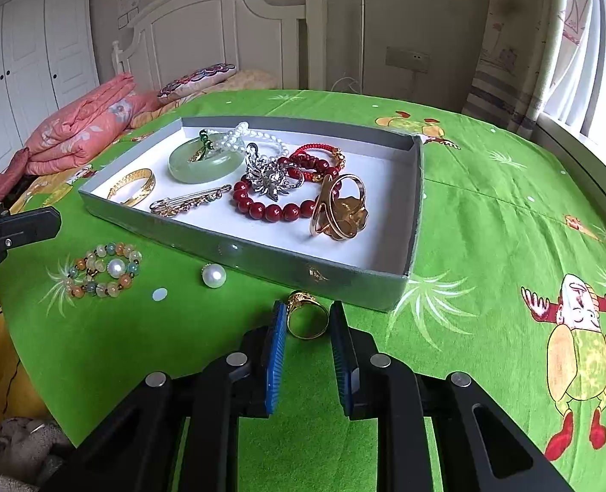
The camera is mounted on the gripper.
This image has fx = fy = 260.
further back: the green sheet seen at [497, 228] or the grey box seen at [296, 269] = green sheet
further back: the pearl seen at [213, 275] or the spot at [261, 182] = spot at [261, 182]
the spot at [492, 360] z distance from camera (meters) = 0.099
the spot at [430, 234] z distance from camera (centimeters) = 16.3
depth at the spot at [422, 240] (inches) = 6.3
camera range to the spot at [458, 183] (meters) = 0.207
